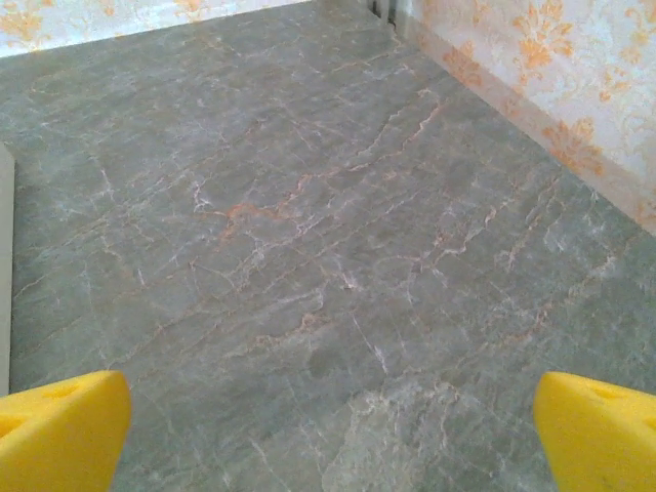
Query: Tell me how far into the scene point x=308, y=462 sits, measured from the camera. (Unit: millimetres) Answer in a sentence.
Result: In this image, the depth of point x=308, y=462 is roughly 152 mm.
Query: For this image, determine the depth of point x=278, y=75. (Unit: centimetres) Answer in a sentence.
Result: The camera sees point x=278, y=75 at a depth of 32.9 cm.
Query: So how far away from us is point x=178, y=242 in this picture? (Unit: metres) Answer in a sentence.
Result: Point x=178, y=242 appears at a camera distance of 0.218 m.
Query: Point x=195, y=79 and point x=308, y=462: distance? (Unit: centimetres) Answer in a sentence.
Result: The direct distance between point x=195, y=79 and point x=308, y=462 works out to 29.4 cm.
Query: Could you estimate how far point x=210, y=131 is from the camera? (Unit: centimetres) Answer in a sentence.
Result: Relative to the camera, point x=210, y=131 sits at a depth of 27.9 cm.
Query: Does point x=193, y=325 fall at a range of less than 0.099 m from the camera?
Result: no
